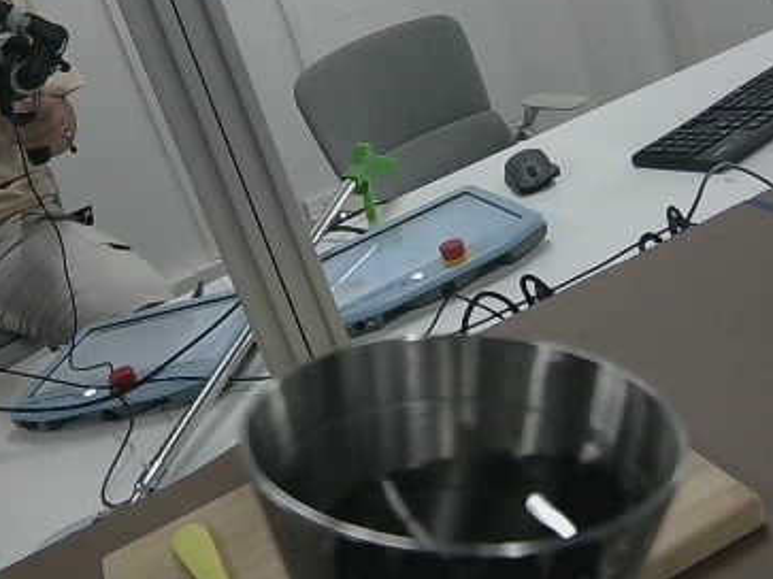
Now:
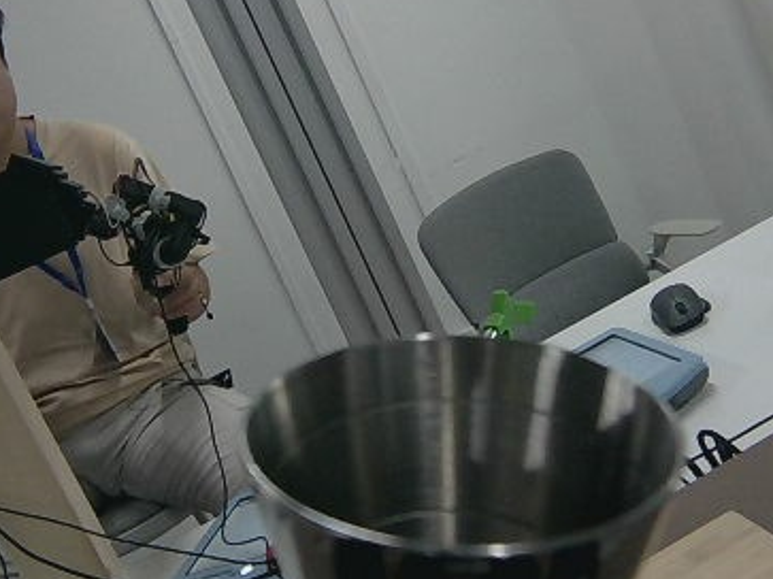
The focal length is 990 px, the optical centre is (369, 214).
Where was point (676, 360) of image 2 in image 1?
[517, 217]
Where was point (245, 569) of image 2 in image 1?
[89, 392]
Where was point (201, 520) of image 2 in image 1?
[53, 349]
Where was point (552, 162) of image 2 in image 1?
[434, 27]
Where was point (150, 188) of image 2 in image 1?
[8, 7]
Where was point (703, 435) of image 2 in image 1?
[525, 280]
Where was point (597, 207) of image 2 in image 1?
[473, 75]
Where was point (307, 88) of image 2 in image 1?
out of view
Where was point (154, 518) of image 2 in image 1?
[7, 347]
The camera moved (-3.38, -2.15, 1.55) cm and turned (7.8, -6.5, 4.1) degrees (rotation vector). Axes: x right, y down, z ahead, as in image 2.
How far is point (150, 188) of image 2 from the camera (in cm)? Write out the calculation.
In image 1: (8, 7)
Lens distortion: small
Corrected for the turn = (8, 7) rotated by (-7.8, 6.5, -4.1) degrees = (127, 170)
Parallax in x = 127 − 150 = -23 px
Pixels from centre = 127 − 369 = -242 px
Depth = (focal length × move right − pixels from centre × move ahead) ÷ parallax = (990 × (-3.38) − (-242) × 1.55) ÷ (-23) = (-3346.2 − (-375.1)) ÷ (-23) = -2971.1 ÷ (-23) = 129.2 cm
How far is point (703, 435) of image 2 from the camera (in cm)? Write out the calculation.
In image 1: (525, 280)
Lens distortion: small
Corrected for the turn = (525, 280) rotated by (-7.8, 6.5, -4.1) degrees = (656, 405)
Parallax in x = 656 − 703 = -47 px
Pixels from centre = 656 − 369 = 287 px
Depth = (focal length × move right − pixels from centre × move ahead) ÷ parallax = (990 × (-3.38) − 287 × 1.55) ÷ (-47) = (-3346.2 − 444.85) ÷ (-47) = -3791.05 ÷ (-47) = 80.7 cm
